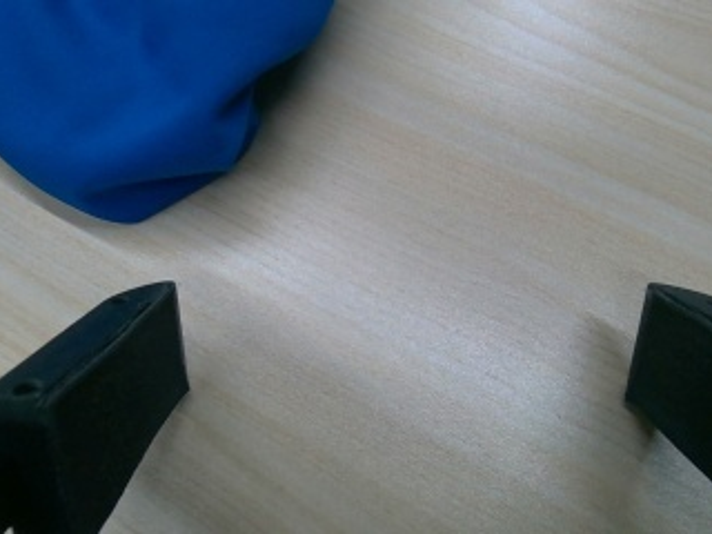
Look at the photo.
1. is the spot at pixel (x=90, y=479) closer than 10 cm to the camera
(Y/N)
Y
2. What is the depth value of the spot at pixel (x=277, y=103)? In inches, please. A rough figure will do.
approx. 5 in
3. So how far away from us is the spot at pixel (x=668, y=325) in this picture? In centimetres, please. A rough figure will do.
approx. 7 cm
